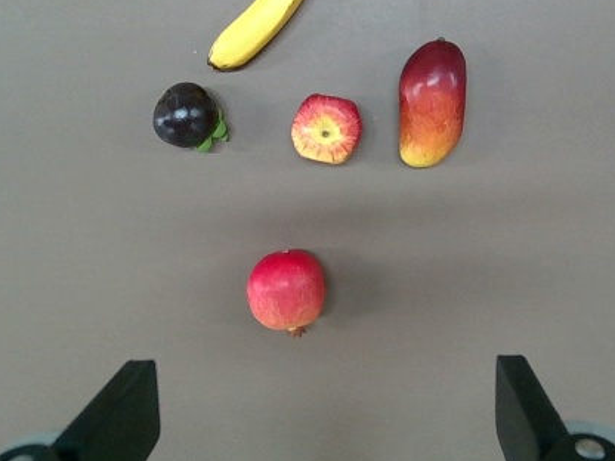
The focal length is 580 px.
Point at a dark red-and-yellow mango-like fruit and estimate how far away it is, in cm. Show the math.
Location: (432, 84)
Opposite edges: (433, 40), (433, 164)
Apparent size = 164 - 40 = 124 px
Physical size ~ 11.6 cm
Distance = focal length * physical size / apparent size = 580 * 11.6 / 124 = 54.3 cm
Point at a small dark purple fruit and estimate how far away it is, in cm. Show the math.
Location: (189, 117)
Opposite edges: (154, 117), (222, 117)
Apparent size = 222 - 154 = 68 px
Physical size ~ 6.2 cm
Distance = focal length * physical size / apparent size = 580 * 6.2 / 68 = 52.9 cm
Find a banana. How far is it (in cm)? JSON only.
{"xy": [275, 6], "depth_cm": 52.7}
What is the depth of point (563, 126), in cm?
57.6
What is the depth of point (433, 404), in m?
0.63
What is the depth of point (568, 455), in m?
0.10
